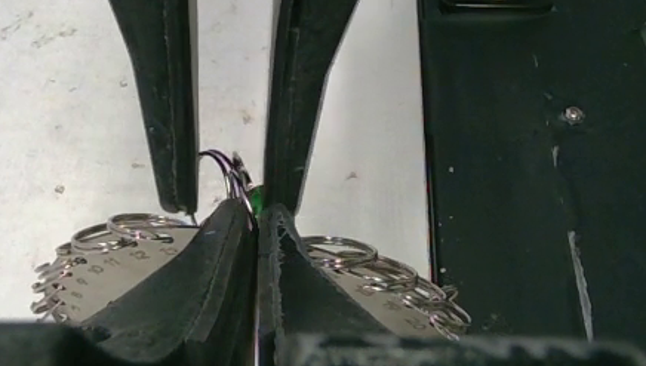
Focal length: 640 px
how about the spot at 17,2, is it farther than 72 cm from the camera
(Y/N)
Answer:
N
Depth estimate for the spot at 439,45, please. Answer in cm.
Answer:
Depth: 38.7 cm.
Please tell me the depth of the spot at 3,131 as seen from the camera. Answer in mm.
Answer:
It's roughly 357 mm from the lens.
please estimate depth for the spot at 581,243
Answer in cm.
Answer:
Around 31.4 cm.
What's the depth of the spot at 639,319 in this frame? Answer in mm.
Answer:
The spot at 639,319 sits about 294 mm away.
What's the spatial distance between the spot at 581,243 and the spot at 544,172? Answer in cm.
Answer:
Looks like 4.2 cm.
